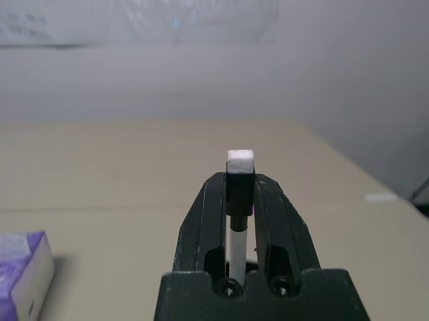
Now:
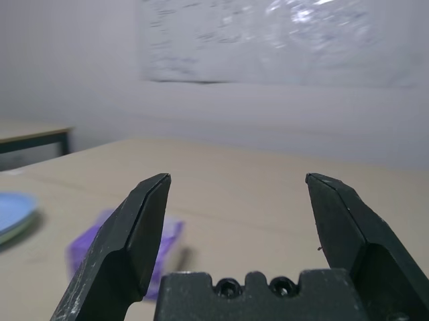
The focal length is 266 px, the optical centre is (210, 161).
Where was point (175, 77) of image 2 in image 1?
[21, 41]
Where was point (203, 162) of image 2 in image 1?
[77, 143]
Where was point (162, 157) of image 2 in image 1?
[22, 145]
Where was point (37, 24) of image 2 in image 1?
out of view
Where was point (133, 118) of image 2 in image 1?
out of view
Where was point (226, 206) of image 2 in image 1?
[109, 191]
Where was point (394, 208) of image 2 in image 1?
[269, 157]
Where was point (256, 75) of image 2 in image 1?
[125, 37]
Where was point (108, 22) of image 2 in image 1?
out of view
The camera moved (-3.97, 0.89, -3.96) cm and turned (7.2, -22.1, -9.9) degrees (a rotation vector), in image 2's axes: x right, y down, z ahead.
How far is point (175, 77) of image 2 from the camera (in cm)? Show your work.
Match in image 1: (21, 41)
Lens distortion: small
Without the rotation = (21, 41) rotated by (-7.2, 22.1, 9.9) degrees = (167, 77)
Parallax in x = 167 - 175 = -8 px, too small to triangulate
Estimated depth: about 140.5 cm
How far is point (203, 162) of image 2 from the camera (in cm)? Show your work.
Match in image 1: (77, 143)
Lens distortion: small
Without the rotation = (77, 143) rotated by (-7.2, 22.1, 9.9) degrees = (191, 165)
Parallax in x = 191 - 203 = -12 px
Pixels from centre = 191 - 210 = -19 px
Depth = (focal length * move right - pixels from centre * move ahead) / parallax = (266 * (-3.97) - (-19) * (-3.96)) / (-12) = (-1056.02 - 75.24) / (-12) = -1131.26 / (-12) = 94.3 cm
